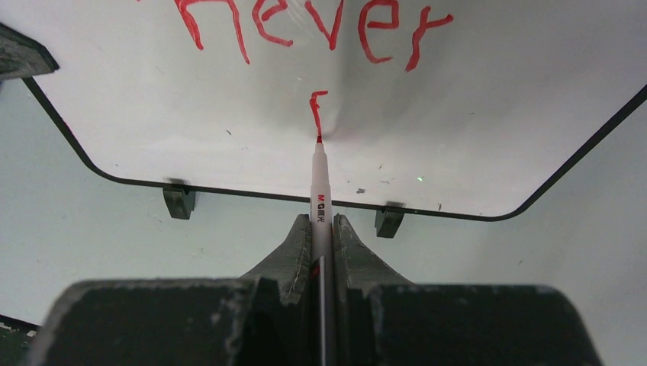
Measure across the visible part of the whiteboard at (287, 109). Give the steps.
True size ≈ 29.7 cm
Opposite edges: (55, 109), (620, 109)
Size in pixels = 620 - 55 = 565 px
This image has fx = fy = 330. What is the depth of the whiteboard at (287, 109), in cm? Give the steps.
Depth = focal length * true size / size in pixels = 330 * 29.7 / 565 = 17.3 cm
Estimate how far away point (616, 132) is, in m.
0.259
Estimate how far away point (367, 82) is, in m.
0.160
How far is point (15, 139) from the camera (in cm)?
24.1
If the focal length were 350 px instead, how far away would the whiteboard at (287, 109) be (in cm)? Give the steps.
Depth = focal length * true size / size in pixels = 350 * 29.7 / 565 = 18.4 cm
